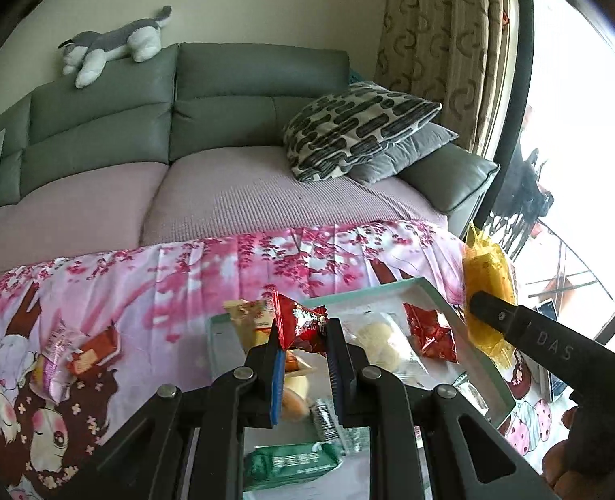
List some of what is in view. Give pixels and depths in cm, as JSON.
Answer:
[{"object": "grey sofa", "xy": [223, 105], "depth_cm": 78.6}, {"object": "pink printed cloth", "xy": [183, 284], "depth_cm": 29.5}, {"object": "green packet", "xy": [292, 464], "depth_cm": 11.8}, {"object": "yellow packet", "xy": [250, 320], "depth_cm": 20.8}, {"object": "small red snack packet", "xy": [300, 324], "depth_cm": 10.7}, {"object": "green-rimmed tray", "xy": [430, 288], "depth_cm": 31.8}]

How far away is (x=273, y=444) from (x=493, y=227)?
160.4 cm

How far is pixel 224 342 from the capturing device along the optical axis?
24.1cm

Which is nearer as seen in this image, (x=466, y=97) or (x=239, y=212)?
(x=239, y=212)

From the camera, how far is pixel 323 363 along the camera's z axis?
9.37 inches

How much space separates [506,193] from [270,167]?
1185mm

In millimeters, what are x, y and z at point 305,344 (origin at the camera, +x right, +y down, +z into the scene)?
(-1, 40, 102)

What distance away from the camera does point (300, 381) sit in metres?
0.189

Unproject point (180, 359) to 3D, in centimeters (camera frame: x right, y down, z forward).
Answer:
(-13.0, 11.1, 21.4)

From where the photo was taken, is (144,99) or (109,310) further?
(144,99)

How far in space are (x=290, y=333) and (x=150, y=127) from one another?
3.165 feet

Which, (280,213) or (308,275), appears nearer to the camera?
(308,275)

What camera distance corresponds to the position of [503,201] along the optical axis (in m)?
1.016

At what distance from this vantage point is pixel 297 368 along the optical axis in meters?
0.183

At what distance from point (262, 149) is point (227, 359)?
73.4 centimetres

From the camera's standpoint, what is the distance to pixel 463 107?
71.8 cm

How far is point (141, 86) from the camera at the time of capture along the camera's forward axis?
646 mm

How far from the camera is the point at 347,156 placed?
0.567 m
